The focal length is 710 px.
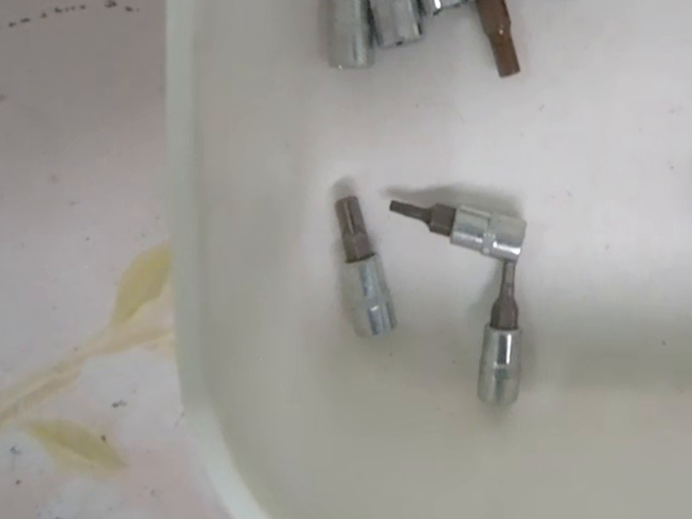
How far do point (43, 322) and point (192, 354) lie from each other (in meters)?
0.092

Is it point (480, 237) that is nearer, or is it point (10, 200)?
point (480, 237)

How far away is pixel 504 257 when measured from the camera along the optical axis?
0.584ft

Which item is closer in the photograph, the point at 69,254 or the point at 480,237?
the point at 480,237

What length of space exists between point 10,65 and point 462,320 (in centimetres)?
12.8

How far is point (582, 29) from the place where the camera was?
0.167 metres

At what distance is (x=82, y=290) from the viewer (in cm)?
20.5

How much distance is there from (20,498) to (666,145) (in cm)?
19.2

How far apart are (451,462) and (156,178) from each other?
0.328ft

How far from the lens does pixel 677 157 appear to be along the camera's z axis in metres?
0.171

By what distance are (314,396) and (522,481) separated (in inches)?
2.08

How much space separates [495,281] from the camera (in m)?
0.185

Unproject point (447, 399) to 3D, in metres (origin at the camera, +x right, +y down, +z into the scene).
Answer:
(0.028, 0.033, 0.189)

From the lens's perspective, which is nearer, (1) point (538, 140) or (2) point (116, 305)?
(1) point (538, 140)

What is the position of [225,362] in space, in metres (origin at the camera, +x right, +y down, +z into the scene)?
(-0.020, 0.016, 0.137)

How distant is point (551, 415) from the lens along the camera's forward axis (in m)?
0.186

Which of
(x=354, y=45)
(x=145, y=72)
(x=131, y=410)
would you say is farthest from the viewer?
(x=131, y=410)

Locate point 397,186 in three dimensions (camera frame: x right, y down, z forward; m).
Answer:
(0.014, -0.018, 0.183)

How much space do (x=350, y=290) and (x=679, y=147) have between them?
91mm

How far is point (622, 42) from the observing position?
16.7cm

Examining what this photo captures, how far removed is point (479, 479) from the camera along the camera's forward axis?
171mm

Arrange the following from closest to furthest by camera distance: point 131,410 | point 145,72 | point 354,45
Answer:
point 354,45 → point 145,72 → point 131,410

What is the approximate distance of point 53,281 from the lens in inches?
8.07
